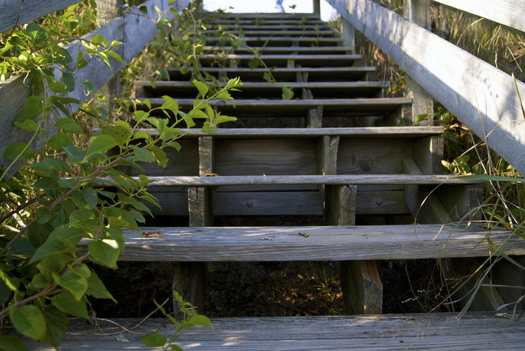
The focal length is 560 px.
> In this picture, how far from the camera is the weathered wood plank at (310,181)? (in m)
1.684 m
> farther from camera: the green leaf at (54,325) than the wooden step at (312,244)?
No
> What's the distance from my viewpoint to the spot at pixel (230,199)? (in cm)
199.0 cm
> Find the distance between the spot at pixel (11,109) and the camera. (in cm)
134.6 cm
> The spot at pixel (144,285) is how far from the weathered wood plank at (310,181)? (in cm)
74.3 cm
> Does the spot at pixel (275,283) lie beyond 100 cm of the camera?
Yes
